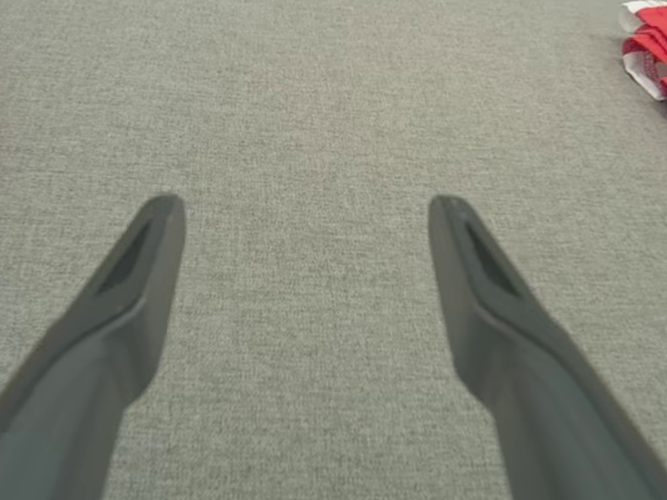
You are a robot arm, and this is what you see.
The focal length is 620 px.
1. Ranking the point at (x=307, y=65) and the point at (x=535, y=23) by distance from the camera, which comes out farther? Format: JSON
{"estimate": "point at (x=535, y=23)"}
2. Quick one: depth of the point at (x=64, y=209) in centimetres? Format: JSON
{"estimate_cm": 21.0}
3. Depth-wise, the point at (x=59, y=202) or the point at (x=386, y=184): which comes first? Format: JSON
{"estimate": "point at (x=59, y=202)"}
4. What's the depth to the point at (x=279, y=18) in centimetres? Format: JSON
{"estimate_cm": 32.1}
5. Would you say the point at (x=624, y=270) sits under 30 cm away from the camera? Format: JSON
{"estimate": true}
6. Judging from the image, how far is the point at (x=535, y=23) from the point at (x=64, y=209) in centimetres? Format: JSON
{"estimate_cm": 29.2}
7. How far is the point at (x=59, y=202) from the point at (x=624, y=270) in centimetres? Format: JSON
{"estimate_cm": 20.8}
